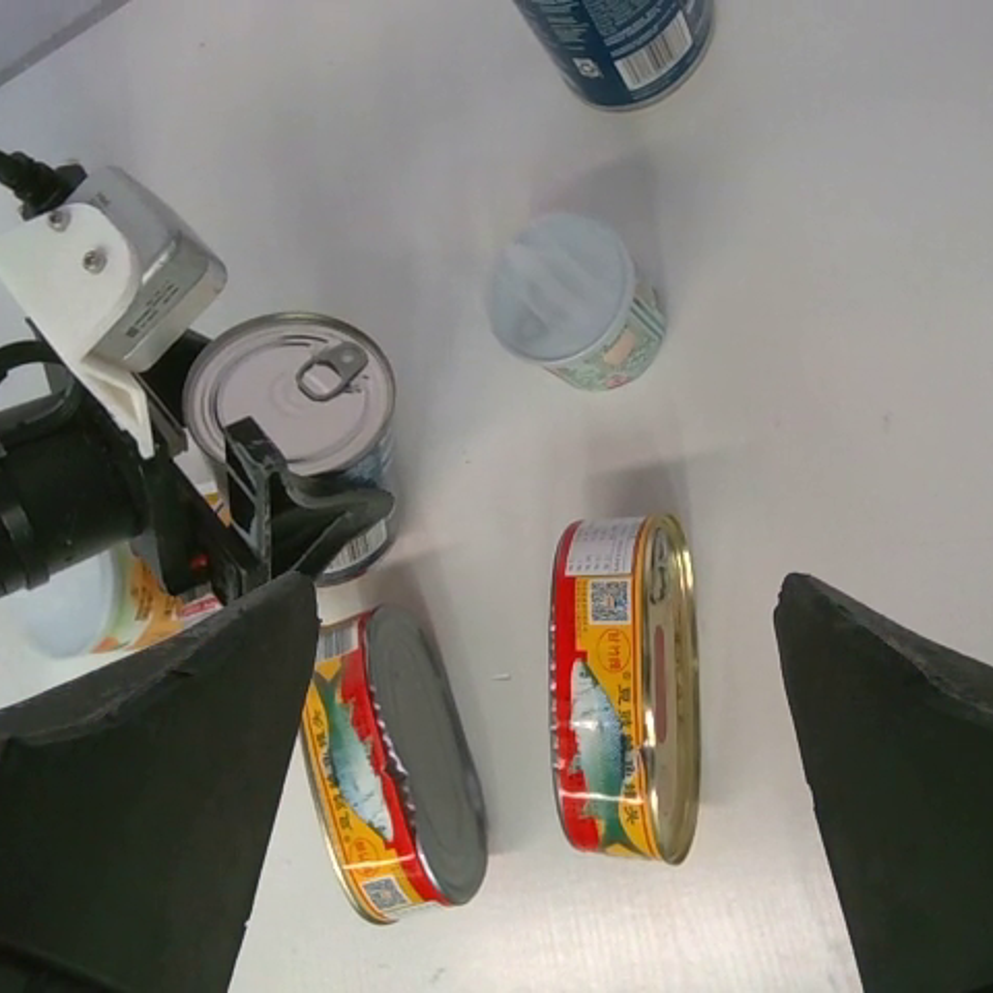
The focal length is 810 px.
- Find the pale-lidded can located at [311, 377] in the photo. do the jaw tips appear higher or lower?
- lower
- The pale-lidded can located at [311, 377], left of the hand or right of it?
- left
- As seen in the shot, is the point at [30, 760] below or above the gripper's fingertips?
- below
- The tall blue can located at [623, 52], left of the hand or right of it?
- right
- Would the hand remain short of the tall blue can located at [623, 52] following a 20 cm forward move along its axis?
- yes
